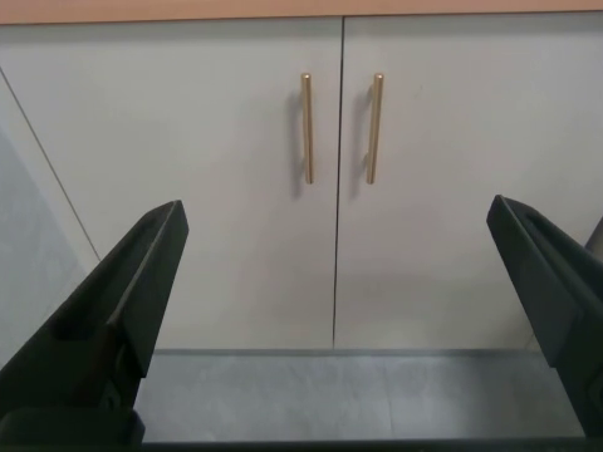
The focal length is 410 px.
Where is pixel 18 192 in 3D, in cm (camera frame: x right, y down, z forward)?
(-38.0, -4.5, 54.7)

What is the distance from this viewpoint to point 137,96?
1.541 ft

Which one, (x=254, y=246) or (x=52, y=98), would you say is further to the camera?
(x=254, y=246)

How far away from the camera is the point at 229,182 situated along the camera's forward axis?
1.817 ft

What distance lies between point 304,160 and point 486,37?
0.772 ft

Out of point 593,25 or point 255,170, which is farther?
point 255,170

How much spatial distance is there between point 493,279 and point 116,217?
0.621 meters

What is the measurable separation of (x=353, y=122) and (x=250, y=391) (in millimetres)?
670

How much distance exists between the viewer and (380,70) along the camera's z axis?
17.48 inches

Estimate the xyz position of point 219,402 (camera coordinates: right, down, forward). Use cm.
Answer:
(-18.1, 38.6, 88.8)

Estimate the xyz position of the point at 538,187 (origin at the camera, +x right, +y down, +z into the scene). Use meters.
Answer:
(0.329, -0.054, 0.558)

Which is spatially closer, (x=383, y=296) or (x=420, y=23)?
(x=420, y=23)

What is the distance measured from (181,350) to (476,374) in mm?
690

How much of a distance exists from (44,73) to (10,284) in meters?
0.283

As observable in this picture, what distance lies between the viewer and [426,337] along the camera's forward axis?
0.828 m

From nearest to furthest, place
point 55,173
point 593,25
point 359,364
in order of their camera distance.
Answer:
point 593,25 < point 55,173 < point 359,364

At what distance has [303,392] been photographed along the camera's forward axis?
903 millimetres

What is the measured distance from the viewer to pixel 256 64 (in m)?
0.442

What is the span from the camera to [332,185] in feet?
1.818

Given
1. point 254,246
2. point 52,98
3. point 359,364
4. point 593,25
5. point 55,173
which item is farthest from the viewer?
point 359,364

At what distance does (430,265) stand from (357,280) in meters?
0.124

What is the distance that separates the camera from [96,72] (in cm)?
45.2

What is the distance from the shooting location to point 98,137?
1.669ft
